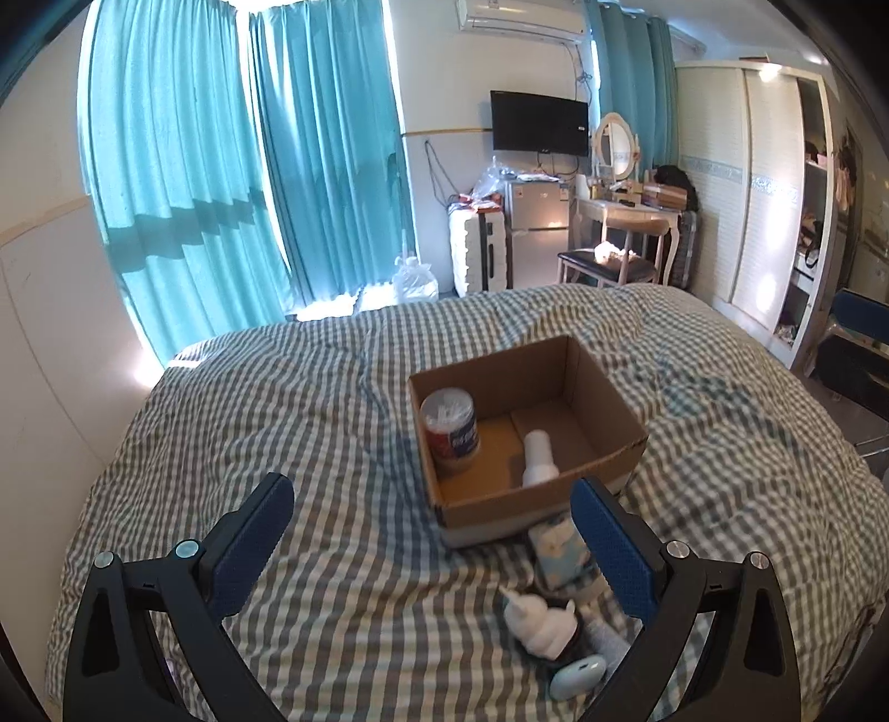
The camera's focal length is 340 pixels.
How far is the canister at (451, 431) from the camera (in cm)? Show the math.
Actual span ≈ 9.3 cm
Endpoints: (442, 388), (459, 464)
Apparent span = sqrt((459 - 442)^2 + (464 - 388)^2) = 78 px
Depth = focal length * actual span / apparent span = 340 * 9.3 / 78 = 40.5 cm
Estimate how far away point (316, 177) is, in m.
1.888
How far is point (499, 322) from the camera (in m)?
0.659
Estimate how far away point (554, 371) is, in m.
0.450
